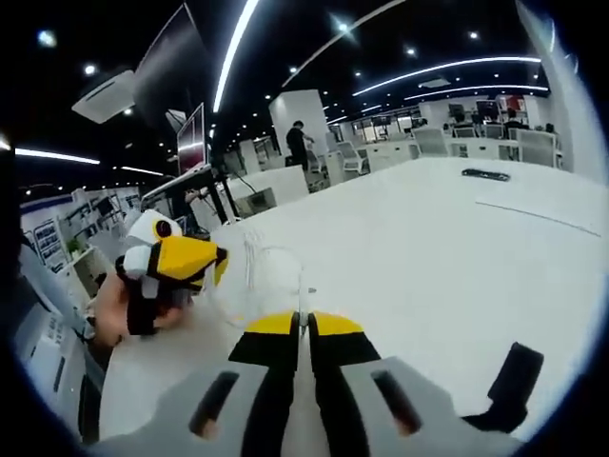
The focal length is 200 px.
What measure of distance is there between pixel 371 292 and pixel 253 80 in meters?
4.504

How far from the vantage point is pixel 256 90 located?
3.770m

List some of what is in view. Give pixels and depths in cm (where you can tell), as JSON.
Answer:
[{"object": "earphones", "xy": [262, 271]}, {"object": "strap", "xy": [485, 174]}, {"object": "matte desk", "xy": [447, 248], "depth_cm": 18.1}]

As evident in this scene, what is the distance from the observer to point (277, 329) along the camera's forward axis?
0.295 feet

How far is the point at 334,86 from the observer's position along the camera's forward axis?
4300 mm

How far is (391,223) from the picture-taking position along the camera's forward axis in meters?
0.278

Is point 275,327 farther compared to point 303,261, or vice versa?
point 303,261

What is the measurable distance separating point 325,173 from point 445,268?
4.016 meters

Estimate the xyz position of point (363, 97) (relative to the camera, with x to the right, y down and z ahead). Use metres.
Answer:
(1.699, -3.685, 4.722)

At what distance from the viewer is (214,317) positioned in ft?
0.584

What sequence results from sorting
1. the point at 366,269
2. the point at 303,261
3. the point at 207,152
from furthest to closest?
1. the point at 207,152
2. the point at 303,261
3. the point at 366,269

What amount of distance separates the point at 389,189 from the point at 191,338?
0.472 meters

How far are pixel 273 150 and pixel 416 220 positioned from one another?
515.4cm

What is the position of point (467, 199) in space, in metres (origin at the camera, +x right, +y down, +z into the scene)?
(0.298, -0.049, 0.273)

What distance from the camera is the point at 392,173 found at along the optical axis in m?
0.604

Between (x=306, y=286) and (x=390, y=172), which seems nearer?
(x=306, y=286)

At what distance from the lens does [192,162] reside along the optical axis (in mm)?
665

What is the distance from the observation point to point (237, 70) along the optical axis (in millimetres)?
2736
